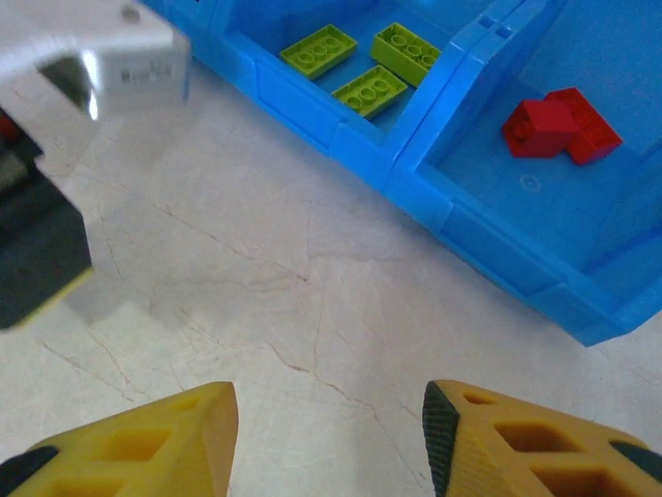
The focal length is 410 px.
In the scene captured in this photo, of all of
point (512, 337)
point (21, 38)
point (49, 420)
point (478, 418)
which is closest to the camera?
point (478, 418)

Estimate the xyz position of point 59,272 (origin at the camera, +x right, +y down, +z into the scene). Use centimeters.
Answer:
(-9.9, 0.8, 14.9)

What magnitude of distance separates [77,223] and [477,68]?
19.1 cm

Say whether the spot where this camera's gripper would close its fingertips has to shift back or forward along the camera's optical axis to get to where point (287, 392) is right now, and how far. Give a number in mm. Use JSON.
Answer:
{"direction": "forward", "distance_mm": 127}

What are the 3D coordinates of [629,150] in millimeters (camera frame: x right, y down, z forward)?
(262, -86, 348)

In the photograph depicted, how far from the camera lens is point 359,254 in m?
0.267

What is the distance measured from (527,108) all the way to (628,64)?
0.089 metres

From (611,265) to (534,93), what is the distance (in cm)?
19.0

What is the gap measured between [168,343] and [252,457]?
75 mm

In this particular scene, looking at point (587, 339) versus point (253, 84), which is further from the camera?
point (253, 84)

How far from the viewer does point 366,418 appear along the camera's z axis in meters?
0.220

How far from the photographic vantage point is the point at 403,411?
0.737 ft

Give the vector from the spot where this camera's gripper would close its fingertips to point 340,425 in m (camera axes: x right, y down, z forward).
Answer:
(0.006, 0.058, 0.124)

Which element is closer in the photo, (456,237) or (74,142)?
(456,237)

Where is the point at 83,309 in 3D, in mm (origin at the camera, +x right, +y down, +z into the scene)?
(-134, 33, 223)

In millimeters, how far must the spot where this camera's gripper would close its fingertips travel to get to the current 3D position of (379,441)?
142

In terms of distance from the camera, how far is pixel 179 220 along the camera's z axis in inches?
10.15

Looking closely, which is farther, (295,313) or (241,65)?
(241,65)

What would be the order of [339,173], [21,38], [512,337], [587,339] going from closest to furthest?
[21,38] < [587,339] < [512,337] < [339,173]

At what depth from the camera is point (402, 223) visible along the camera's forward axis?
0.284m

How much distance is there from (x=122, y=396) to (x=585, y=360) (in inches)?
10.81

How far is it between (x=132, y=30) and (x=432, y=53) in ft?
0.874

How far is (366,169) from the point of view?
25.4 cm

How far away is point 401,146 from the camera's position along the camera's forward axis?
0.230 metres

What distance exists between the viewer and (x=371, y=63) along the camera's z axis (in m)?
0.349

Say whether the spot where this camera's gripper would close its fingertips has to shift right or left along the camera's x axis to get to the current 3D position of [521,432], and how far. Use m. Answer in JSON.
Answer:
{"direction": "right", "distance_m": 0.033}

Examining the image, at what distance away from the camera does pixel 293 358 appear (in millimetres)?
229
